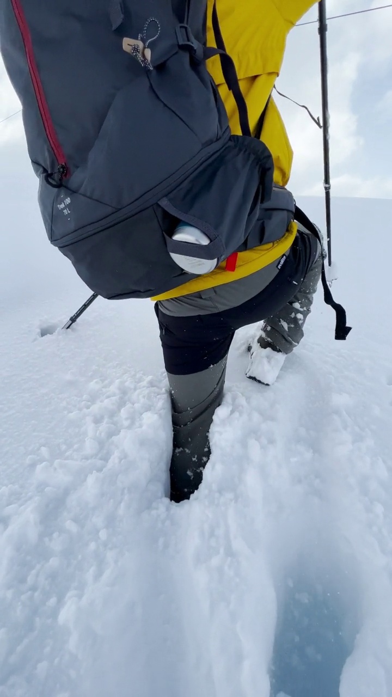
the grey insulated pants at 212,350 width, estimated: 320 mm
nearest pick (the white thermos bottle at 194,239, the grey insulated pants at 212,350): the white thermos bottle
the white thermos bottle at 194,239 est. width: 84 mm
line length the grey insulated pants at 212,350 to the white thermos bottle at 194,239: 362 mm
